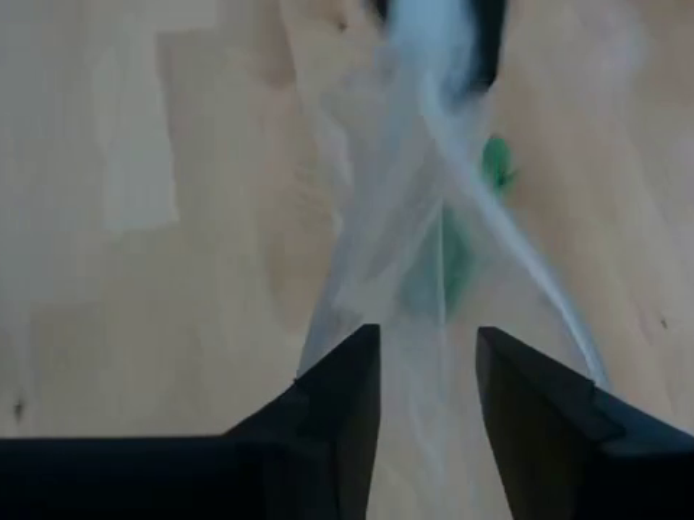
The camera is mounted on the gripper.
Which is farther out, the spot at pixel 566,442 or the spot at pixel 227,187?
It would be the spot at pixel 227,187.
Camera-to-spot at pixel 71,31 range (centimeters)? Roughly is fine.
I'd say 32 centimeters.
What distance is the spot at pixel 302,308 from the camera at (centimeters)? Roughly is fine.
Looks like 27 centimeters.
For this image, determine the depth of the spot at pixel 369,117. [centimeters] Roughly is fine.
31 centimeters or so.
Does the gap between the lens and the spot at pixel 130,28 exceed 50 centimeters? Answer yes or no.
No.
